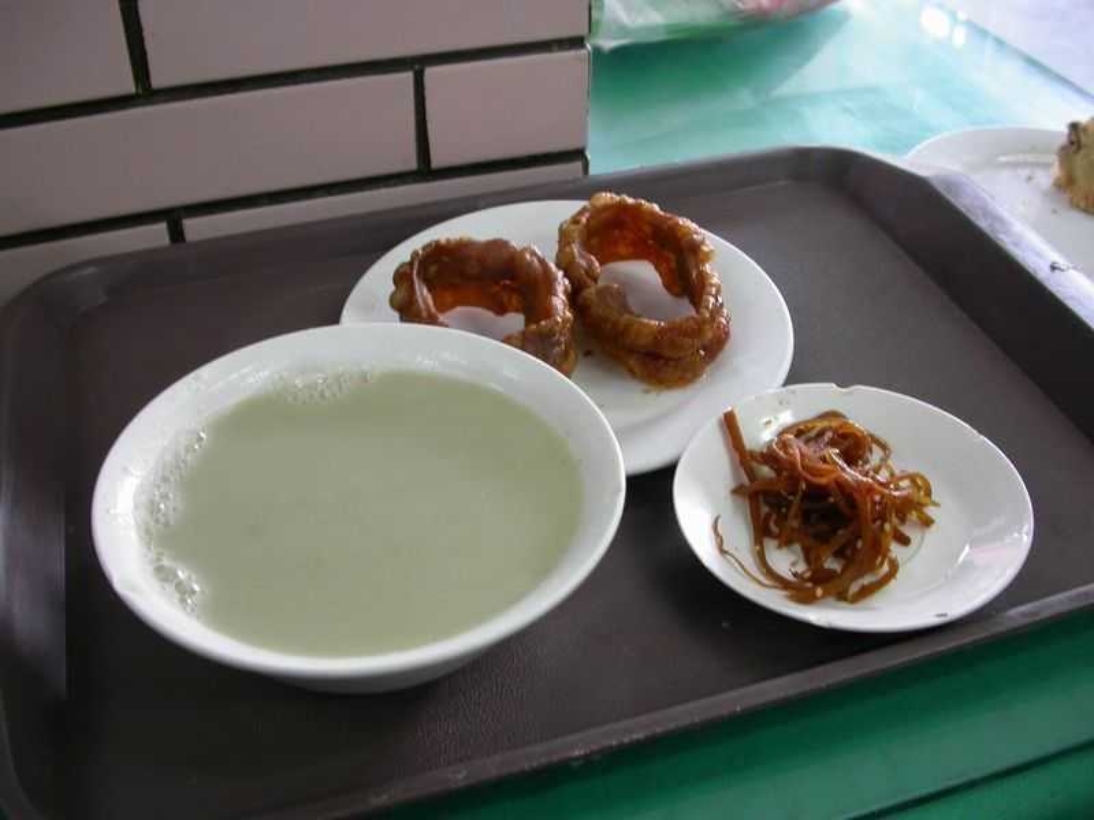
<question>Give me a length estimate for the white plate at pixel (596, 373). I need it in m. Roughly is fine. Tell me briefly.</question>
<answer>0.15 m end to end.</answer>
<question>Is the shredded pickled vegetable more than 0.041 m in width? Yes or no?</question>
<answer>yes</answer>
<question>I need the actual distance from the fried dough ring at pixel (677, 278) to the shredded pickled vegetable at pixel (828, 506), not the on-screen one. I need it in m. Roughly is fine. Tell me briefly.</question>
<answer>roughly 0.13 m</answer>
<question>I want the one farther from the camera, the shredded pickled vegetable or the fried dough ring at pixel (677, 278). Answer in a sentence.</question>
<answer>I'd go with the fried dough ring.</answer>
